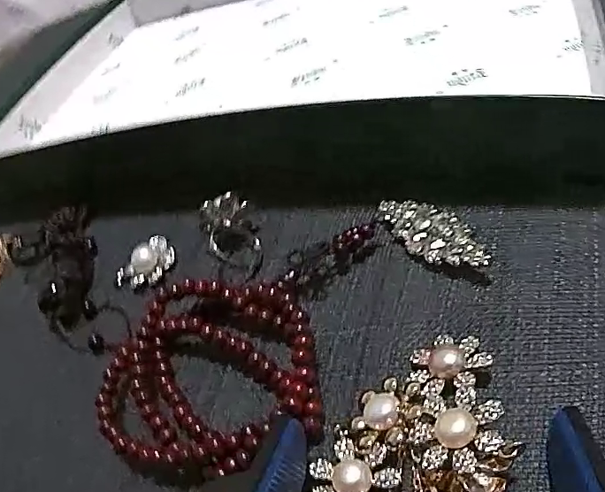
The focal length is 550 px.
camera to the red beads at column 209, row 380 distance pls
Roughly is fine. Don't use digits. Sixteen centimetres.
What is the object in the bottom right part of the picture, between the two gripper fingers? A flower-shaped brooch with pearls
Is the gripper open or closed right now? The gripper is open.
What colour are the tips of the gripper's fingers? Dark blue
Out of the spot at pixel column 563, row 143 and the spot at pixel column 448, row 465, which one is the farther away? The spot at pixel column 563, row 143.
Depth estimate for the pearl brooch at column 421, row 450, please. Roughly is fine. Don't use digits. Twelve centimetres.
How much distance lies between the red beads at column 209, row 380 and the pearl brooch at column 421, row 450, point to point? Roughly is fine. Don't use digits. Seven centimetres.
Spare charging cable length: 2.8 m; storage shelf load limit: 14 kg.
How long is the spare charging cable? The spare charging cable is 2.8 m long.
